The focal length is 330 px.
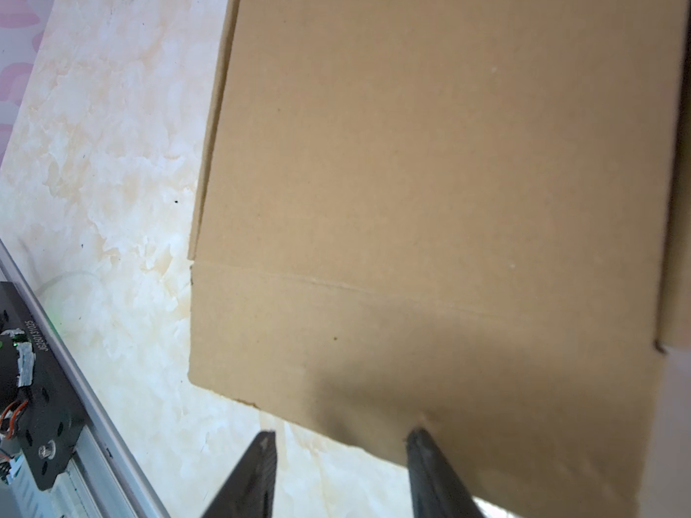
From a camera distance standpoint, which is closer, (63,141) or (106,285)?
(106,285)

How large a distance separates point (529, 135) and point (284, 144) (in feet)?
0.27

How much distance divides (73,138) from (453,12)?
1.191 feet

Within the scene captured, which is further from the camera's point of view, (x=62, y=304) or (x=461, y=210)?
(x=62, y=304)

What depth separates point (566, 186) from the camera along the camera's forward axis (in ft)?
0.28

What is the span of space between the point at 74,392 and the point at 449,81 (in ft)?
1.09

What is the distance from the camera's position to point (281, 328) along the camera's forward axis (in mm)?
120

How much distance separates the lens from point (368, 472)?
146mm

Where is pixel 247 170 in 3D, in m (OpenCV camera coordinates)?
(-0.039, -0.033, 0.133)

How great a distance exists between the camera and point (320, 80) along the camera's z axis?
0.376 ft

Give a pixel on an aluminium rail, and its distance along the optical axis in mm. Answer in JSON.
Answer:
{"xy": [103, 424], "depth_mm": 239}

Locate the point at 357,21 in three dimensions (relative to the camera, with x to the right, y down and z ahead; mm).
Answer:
(4, -73, 109)

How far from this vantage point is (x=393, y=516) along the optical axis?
139mm

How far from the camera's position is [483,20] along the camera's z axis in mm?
91

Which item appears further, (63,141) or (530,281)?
(63,141)

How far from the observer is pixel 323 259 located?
11.6 centimetres

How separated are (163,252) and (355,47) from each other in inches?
7.42

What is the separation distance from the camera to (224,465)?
18.4cm
